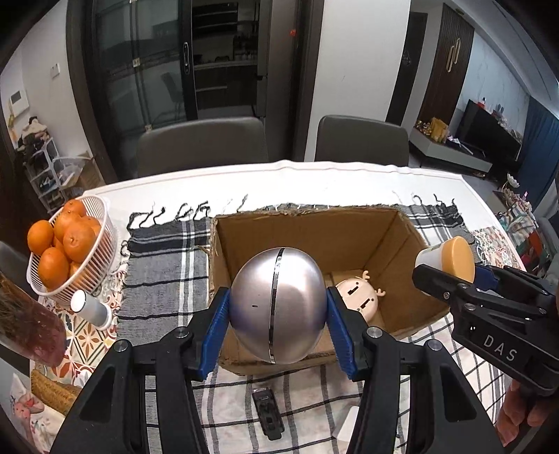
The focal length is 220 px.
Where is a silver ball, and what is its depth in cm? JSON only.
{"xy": [278, 306], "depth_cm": 9.7}
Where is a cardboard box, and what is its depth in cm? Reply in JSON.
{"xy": [348, 240], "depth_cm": 27.6}
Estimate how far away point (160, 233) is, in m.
0.380
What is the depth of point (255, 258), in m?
0.112
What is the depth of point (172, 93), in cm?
100.9
